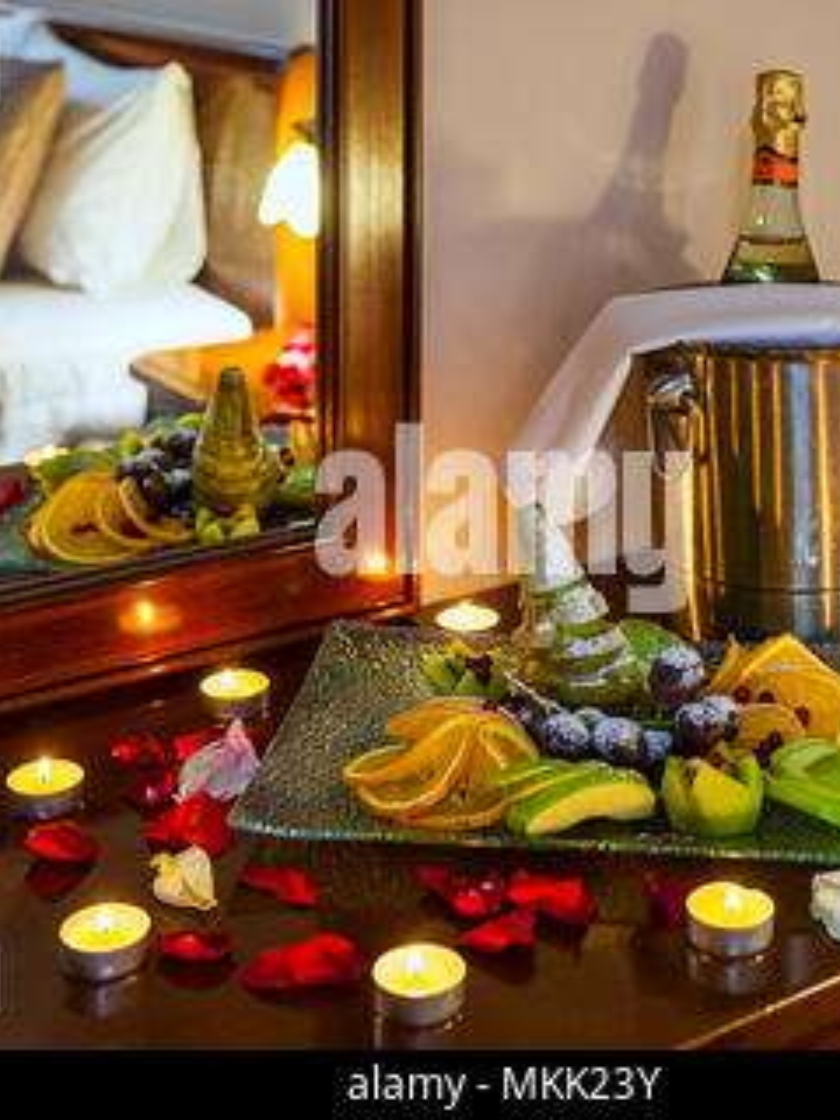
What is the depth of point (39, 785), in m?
0.88
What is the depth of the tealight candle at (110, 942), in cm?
73.0
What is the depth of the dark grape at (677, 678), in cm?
91.6
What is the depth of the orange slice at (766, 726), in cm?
89.1
